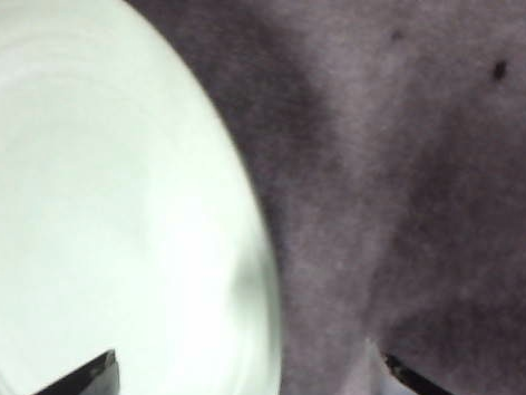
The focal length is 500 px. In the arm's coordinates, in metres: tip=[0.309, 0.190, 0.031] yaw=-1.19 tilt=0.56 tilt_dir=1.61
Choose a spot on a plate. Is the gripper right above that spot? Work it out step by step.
Plate: pixel (72, 217)
Spot straight below the gripper: (258, 355)
Error right in the image ≈ -0.075 m
Error up in the image ≈ 0.033 m
Image right, in the arm's axes = (cos(yaw), sin(yaw)) = (cos(-1.19), sin(-1.19)) = (0.372, -0.928)
Image up, in the arm's axes = (-sin(yaw), cos(yaw)) = (0.928, 0.372)
Move = error right * image right + error up * image up = -0.075 * (0.372, -0.928) + 0.033 * (0.928, 0.372) = (0.003, 0.082) m
Target = tip + move = (0.309, 0.190) + (0.003, 0.082) = (0.312, 0.272) m
Length of the move = sqrt(0.003^2 + 0.082^2) = 0.082 m
Lined up (within 0.02 m)? 0.082 >= 0.02, so no
